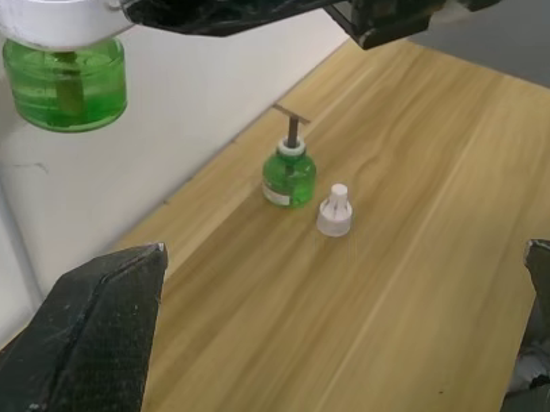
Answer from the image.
What depth does the camera see the spot at pixel x=149, y=353 at?
I'd estimate 9.0 cm.
What depth does the camera see the spot at pixel x=525, y=123 at?
I'd estimate 58.0 cm.
What depth does the camera see the spot at pixel x=187, y=184 at?
I'd estimate 47.2 cm.
What depth does the camera see the spot at pixel x=202, y=253 at?
I'd estimate 42.1 cm.
What depth does the camera see the spot at pixel x=361, y=234 at?
I'd estimate 44.1 cm.
What depth does the camera see the spot at pixel x=303, y=355 at?
I'd estimate 36.2 cm.
Estimate how far from the lens the spot at pixel x=338, y=118 is.
Roughly 55.4 cm from the viewpoint.
How far is the spot at pixel x=187, y=184 to the spot at pixel x=338, y=118?
Straight line: 17.8 cm.
